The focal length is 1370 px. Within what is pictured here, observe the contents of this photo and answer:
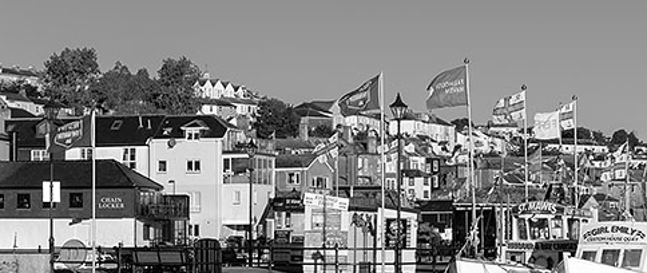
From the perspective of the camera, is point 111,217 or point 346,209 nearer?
point 346,209

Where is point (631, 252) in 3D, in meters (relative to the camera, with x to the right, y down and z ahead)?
(10.12, 3.80, 45.11)

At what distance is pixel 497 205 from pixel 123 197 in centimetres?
2676

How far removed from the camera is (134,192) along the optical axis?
7434cm

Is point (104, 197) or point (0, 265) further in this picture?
point (104, 197)

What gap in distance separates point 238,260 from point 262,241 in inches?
366

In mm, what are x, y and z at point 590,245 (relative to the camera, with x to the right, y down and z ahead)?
(8860, 3621, 45634)

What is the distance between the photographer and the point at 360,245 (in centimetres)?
5068

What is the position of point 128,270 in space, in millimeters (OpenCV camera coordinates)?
(-6821, 4711, 48067)

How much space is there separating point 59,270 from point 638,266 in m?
19.9

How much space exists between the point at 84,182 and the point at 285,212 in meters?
12.2

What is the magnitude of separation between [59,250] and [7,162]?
29.8 m

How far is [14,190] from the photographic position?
7512cm

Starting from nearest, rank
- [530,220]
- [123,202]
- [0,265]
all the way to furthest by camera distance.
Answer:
[0,265], [530,220], [123,202]

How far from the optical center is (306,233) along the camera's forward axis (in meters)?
49.2

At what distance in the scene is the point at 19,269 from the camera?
44.5 meters

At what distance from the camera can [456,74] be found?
4730 centimetres

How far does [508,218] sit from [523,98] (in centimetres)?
582

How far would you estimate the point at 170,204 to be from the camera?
256ft

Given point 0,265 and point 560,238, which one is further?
point 560,238

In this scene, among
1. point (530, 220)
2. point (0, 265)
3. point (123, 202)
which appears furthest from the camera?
point (123, 202)

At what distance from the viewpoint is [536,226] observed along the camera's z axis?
53.8 meters

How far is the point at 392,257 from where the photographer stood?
161 ft
